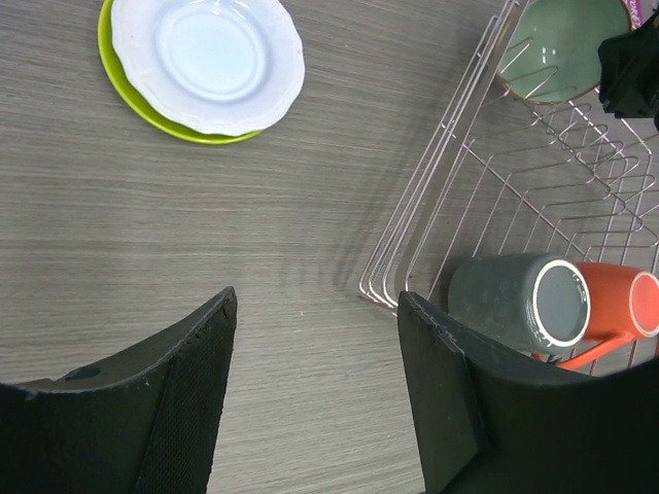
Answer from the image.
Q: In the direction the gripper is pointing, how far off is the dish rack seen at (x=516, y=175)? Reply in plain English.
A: Only counting the approach direction, the dish rack is forward of the fingertip plane by 293 millimetres.
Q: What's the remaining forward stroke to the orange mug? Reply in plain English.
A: Depth-wise, along the approach, the orange mug lies in front of the fingers by 108 millimetres.
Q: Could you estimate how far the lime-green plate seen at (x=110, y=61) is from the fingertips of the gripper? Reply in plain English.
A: The lime-green plate lies roughly 262 millimetres from the fingertips.
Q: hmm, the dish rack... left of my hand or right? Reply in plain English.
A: With the gripper as reference, the dish rack sits to the right.
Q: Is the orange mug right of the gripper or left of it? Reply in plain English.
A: In this image, the orange mug sits on the gripper's right.
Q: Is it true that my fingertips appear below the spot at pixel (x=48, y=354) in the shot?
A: No.
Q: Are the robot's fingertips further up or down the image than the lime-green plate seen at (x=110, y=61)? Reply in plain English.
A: The robot's fingertips are further down in the image.
